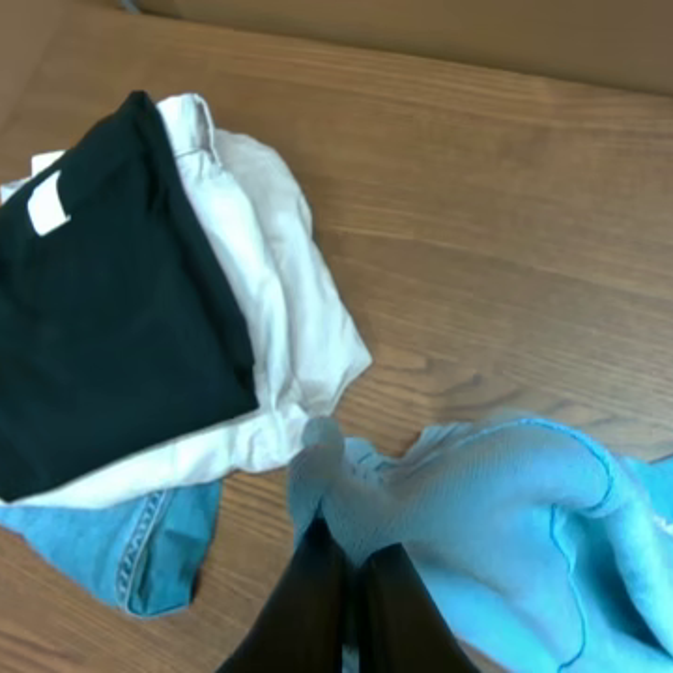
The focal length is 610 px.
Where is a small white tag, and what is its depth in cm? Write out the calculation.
Pixel: (47, 215)
Edges: (42, 183), (51, 231)
Apparent size = √((51 - 42)² + (231 - 183)²) = 49 px
Real size ≈ 3.1 cm
Distance = focal length · real size / apparent size = 610 · 3.1 / 49 = 38.6 cm
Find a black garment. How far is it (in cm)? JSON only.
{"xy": [98, 324], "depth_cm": 37.1}
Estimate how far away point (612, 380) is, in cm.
41.4
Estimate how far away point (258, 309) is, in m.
0.389
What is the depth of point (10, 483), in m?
0.371
